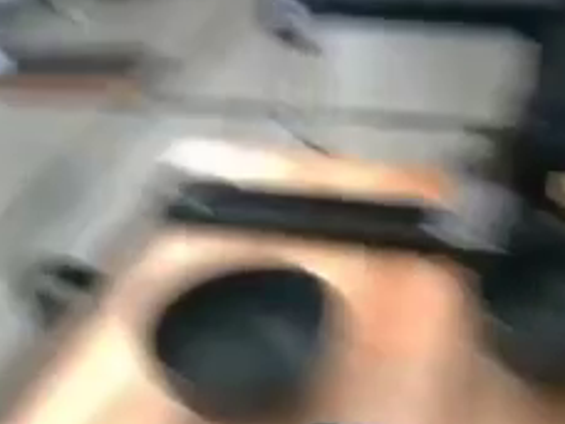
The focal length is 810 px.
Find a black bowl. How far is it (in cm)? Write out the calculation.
Location: (241, 328)
Edges: (152, 344), (325, 344)
Span in the image = 325 - 152 = 173 px
Actual span ≈ 13.2 cm
Distance from the camera = focal length * actual span / span in the image = 810 * 13.2 / 173 = 61.8 cm
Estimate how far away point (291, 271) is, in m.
0.624
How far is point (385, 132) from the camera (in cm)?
243.9
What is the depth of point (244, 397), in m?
0.573
